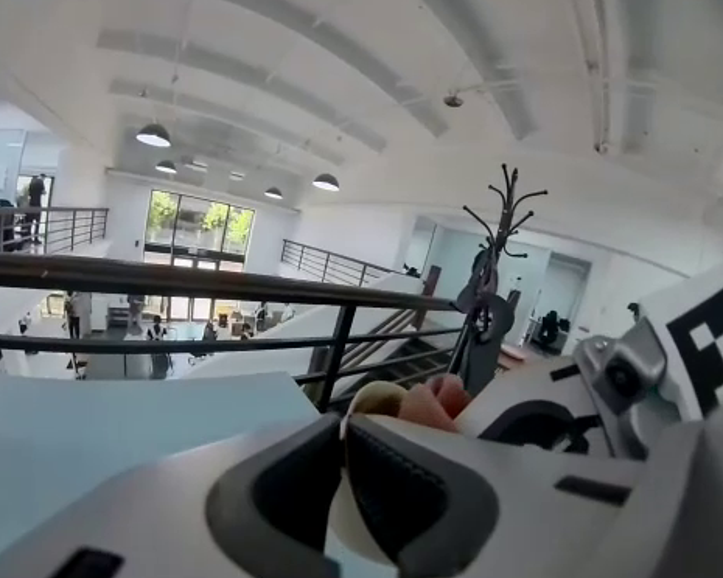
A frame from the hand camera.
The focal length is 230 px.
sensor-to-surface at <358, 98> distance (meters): 3.4
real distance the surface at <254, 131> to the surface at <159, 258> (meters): 5.0
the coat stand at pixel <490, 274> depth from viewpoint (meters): 0.9
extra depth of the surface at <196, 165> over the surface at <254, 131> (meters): 0.8
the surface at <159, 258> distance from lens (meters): 5.8
